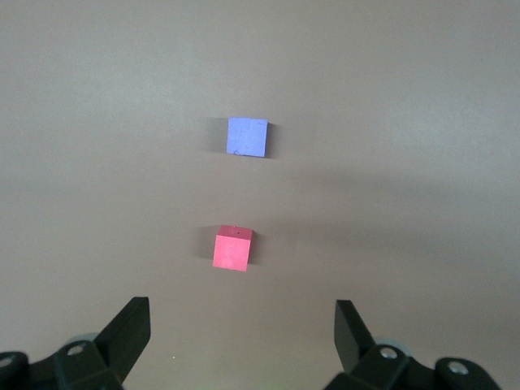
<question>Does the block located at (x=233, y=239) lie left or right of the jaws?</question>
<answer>left</answer>
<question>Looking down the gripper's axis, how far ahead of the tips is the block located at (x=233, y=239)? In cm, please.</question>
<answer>37.8</answer>
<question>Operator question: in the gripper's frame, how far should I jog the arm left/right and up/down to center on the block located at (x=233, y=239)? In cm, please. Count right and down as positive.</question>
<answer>-4.0, 4.1</answer>
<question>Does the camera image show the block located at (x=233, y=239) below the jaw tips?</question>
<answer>no</answer>
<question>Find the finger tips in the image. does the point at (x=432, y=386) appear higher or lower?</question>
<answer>lower</answer>
